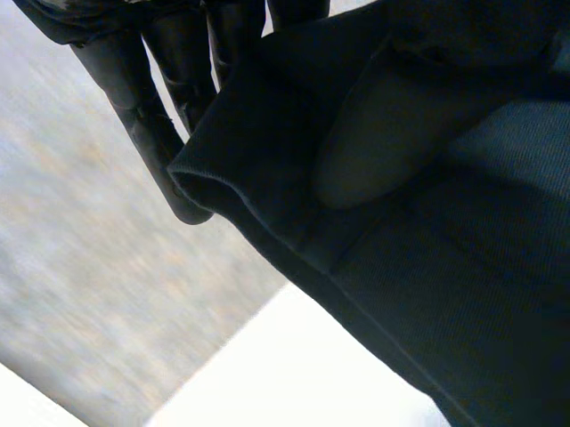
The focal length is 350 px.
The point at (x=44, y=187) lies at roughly 546 millimetres from the camera.
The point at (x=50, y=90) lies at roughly 535 millimetres from the camera.
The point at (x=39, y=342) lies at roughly 563 millimetres from the camera.
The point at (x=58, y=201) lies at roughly 553 millimetres from the camera.
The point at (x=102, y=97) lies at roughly 558 millimetres from the camera.
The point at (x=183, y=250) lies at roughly 618 millimetres from the camera.
